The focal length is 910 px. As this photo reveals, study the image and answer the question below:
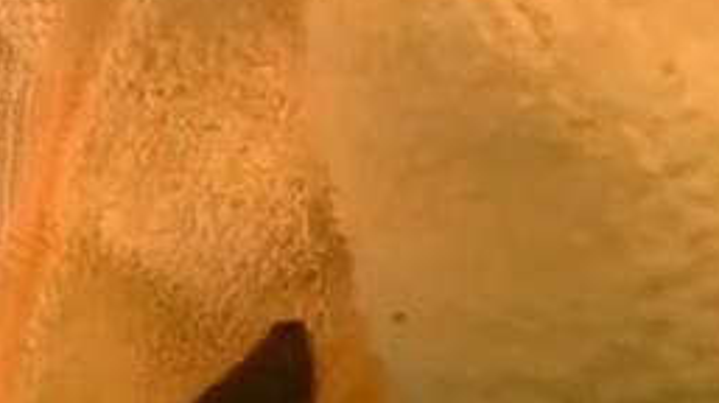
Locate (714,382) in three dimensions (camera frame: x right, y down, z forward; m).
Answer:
(0.026, 0.013, 0.066)

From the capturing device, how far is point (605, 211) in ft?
0.21

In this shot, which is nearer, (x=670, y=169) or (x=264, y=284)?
(x=670, y=169)

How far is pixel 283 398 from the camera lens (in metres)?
0.08

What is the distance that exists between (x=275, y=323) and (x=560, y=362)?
3.9 centimetres

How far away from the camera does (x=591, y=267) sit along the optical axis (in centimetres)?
6.7

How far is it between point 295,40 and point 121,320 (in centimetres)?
3.7

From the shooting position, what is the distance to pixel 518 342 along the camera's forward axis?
0.229ft

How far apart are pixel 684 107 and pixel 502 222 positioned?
15mm

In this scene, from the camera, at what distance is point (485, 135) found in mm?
67

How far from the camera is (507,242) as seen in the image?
6.9cm

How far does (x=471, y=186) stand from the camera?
0.07 metres

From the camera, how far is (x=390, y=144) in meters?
0.07

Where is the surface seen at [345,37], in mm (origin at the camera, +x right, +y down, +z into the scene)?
(-1, -13, 71)

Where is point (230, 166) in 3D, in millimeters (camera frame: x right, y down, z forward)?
(-13, -3, 90)

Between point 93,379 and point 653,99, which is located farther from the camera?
point 93,379

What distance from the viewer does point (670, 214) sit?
0.06m
